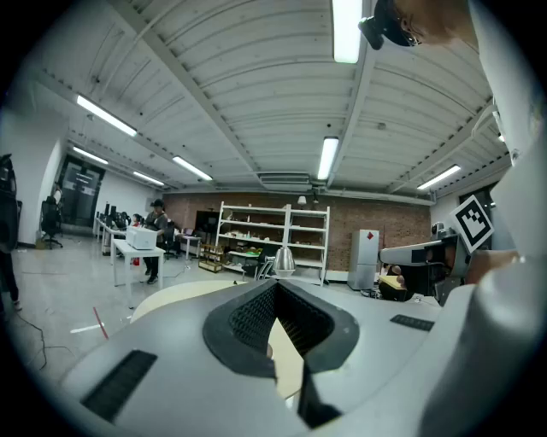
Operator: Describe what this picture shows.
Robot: A wide fisheye view past a grey gripper with dark textured jaws shows a large room with white shelves, a brick wall, desks, a few people and bright ceiling lights.
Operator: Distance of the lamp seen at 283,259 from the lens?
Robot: about 0.32 meters
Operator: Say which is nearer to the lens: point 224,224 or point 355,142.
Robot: point 355,142
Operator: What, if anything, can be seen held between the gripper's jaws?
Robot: Nothing can clearly be seen held between the gripper's jaws.
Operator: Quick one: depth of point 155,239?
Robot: about 1.37 meters
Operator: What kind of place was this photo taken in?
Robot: An open indoor office or workshop
